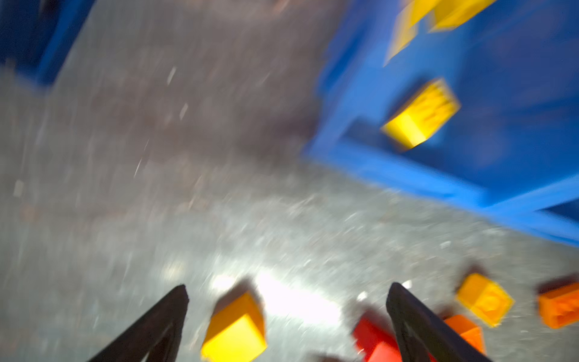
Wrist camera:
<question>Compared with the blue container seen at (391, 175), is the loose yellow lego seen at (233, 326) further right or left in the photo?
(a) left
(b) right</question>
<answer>a</answer>
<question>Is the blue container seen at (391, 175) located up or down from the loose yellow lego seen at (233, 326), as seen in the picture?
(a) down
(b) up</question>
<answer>b</answer>
